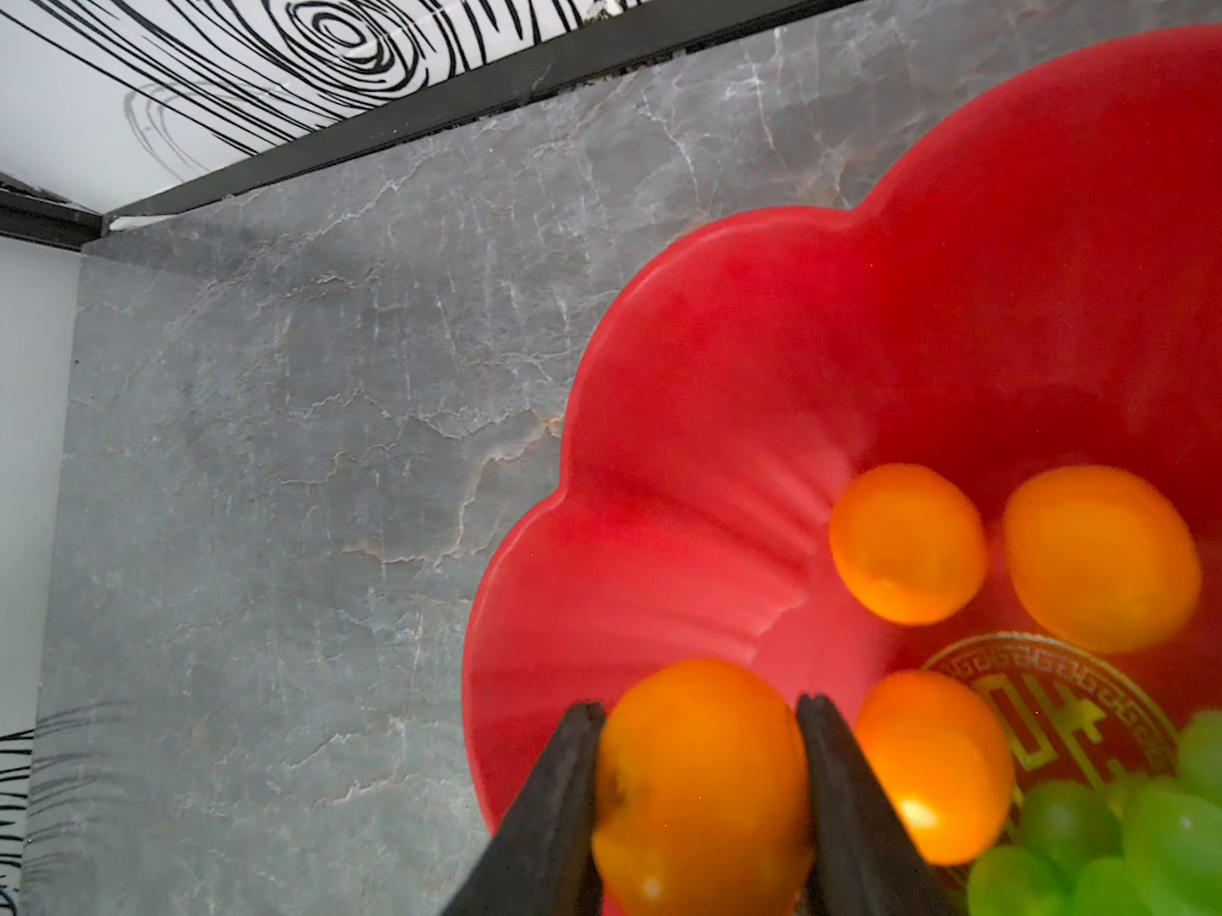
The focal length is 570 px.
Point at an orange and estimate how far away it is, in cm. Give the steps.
Location: (700, 843)
Opposite edges: (596, 787), (808, 787)
Span in the image = 808 - 596 = 212 px
Actual span ≈ 2.8 cm
Distance = focal length × actual span / span in the image = 570 × 2.8 / 212 = 7.5 cm
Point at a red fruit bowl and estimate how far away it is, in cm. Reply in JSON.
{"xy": [1189, 267], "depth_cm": 9.7}
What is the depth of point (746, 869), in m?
0.069
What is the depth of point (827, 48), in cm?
16.5
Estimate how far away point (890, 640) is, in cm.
14.3
